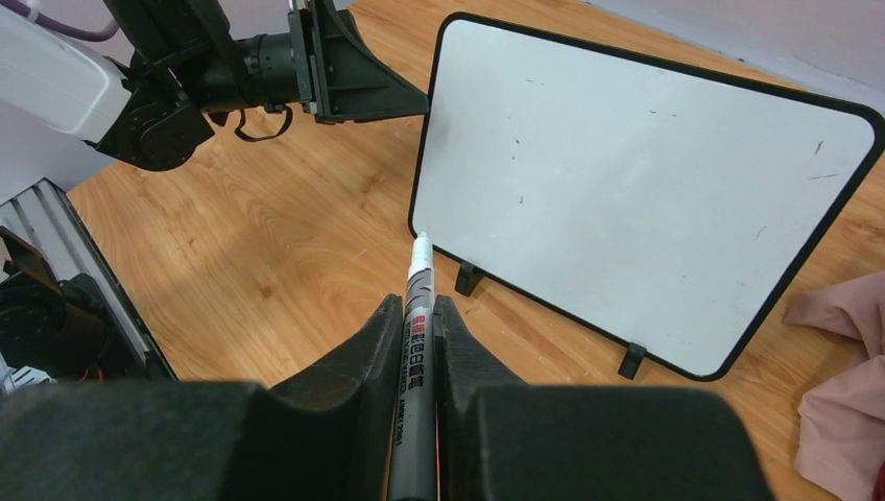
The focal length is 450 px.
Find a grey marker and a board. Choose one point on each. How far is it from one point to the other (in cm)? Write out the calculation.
Grey marker: pixel (416, 355), depth ≈ 11.4 cm
Board: pixel (625, 177), depth ≈ 32.2 cm
Offset in the image plane ≈ 16.0 cm
Depth offset = 32.2 - 11.4 = 20.8 cm
Straight-line distance = √(offset in the image plane² + depth offset²) = √(16.0² + 20.8²) = 26.2 cm
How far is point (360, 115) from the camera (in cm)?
35.7
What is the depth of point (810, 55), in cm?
50.9
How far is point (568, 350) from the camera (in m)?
0.397
